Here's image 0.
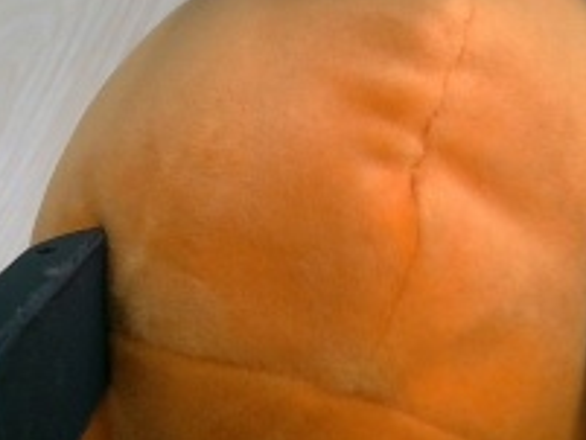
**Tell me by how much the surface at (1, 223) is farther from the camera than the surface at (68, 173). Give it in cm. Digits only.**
7.5

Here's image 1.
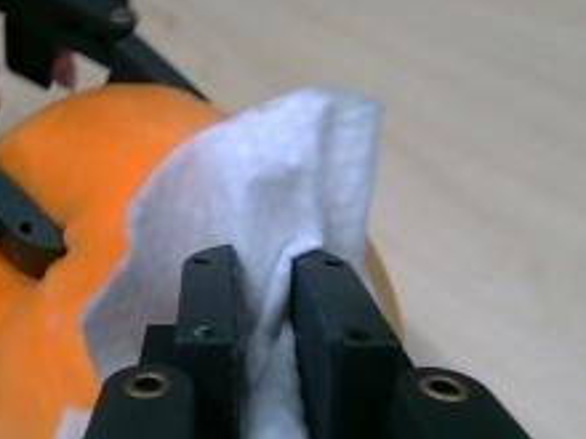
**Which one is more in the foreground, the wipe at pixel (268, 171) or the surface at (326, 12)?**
wipe at pixel (268, 171)

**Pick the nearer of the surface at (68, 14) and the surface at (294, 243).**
surface at (294, 243)

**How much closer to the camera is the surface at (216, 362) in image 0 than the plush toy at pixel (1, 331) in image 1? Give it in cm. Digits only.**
3.5

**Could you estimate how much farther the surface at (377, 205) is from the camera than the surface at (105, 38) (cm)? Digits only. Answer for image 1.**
8.5

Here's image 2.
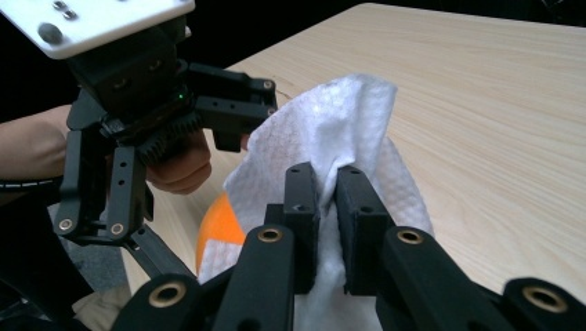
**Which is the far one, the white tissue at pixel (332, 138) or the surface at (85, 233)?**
surface at (85, 233)

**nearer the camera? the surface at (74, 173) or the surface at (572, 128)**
surface at (74, 173)

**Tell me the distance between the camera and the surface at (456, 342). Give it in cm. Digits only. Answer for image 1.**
20.7

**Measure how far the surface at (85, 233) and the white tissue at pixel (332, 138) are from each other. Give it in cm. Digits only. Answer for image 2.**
12.3

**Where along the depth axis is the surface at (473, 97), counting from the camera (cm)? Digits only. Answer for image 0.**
8.4

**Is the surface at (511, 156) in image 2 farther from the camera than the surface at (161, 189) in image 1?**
yes

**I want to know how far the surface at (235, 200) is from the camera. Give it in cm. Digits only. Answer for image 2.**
12.4

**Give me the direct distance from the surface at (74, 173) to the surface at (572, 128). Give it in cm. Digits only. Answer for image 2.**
38.1

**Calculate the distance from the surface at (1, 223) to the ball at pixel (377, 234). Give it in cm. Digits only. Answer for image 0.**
13.4

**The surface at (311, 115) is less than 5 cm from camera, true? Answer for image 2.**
no

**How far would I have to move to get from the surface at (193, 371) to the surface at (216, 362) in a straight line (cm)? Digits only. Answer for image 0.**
0.4

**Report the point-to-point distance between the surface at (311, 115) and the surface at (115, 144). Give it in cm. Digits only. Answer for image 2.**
12.1

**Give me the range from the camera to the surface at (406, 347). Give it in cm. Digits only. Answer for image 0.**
7.9

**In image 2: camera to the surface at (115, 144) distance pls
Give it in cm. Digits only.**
16.9

